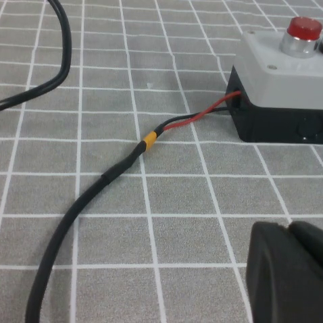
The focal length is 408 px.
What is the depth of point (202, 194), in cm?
29.3
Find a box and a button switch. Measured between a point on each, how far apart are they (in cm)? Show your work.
Box: at (292, 76), depth ≈ 29.9 cm
Button switch: at (304, 29), depth ≈ 30.5 cm
Offset in the image plane ≈ 3.8 cm
Depth offset = 30.5 − 29.9 = 0.6 cm
Total distance = √(offset in the image plane² + depth offset²) = √(3.8² + 0.6²) = 3.8 cm
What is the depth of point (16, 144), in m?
0.320
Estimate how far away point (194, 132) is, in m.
0.346
